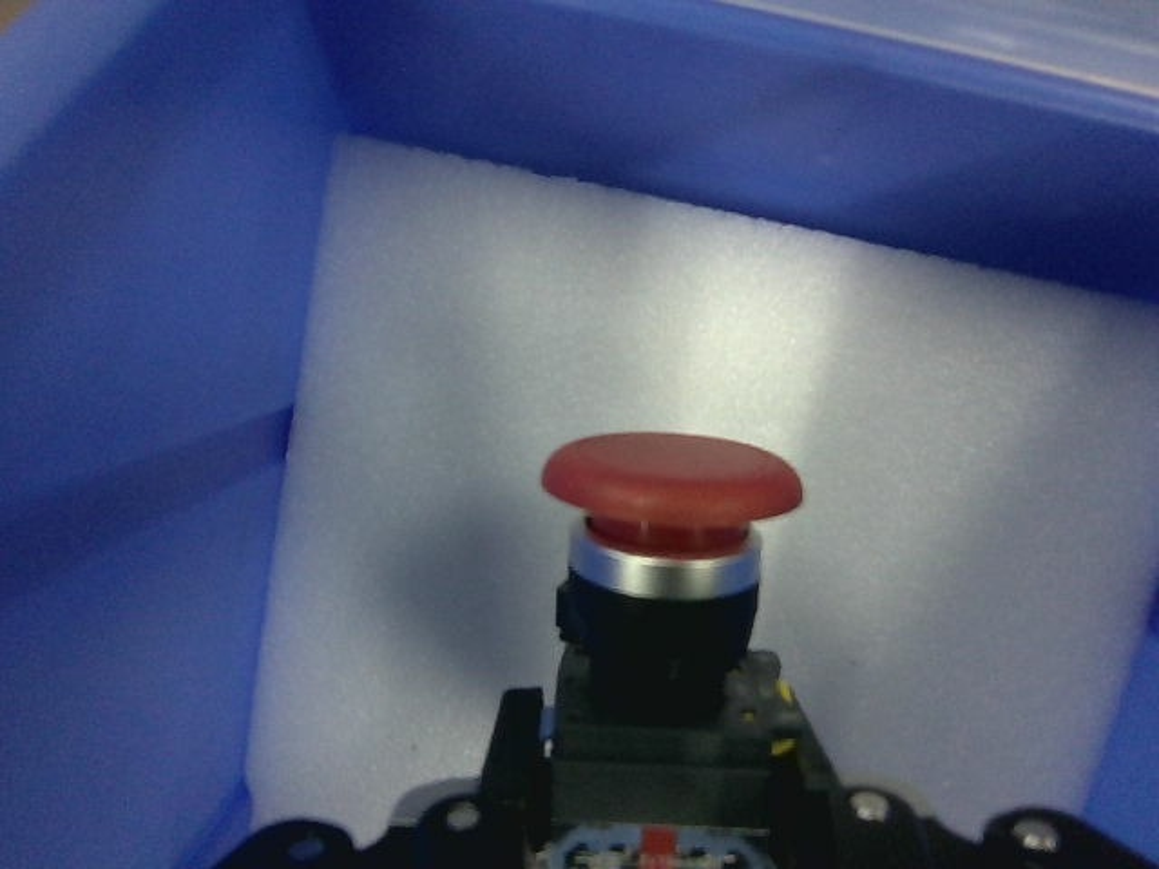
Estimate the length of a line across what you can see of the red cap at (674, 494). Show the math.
Actual span ~ 4.0 cm
Edges: (551, 494), (801, 494)
Span in the image = 801 - 551 = 250 px
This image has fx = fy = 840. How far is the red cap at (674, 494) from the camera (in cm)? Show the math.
Distance = focal length * actual span / span in the image = 840 * 4.0 / 250 = 13.4 cm
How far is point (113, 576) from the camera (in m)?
0.115
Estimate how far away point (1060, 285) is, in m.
0.163
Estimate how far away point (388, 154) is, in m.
0.161
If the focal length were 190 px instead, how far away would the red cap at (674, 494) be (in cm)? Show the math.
Distance = focal length * actual span / span in the image = 190 * 4.0 / 250 = 3.0 cm
